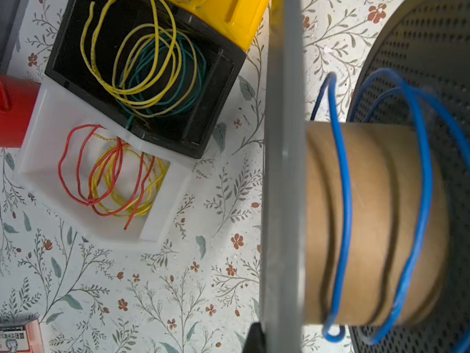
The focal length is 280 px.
Q1. For the black bin seen at column 179, row 132 to end up at the white bin seen at column 60, row 113, does it shift right or left?
A1. left

Q2. Is the white bin seen at column 60, row 113 more than 6.3 centimetres wide? (Y/N)
A2. Y

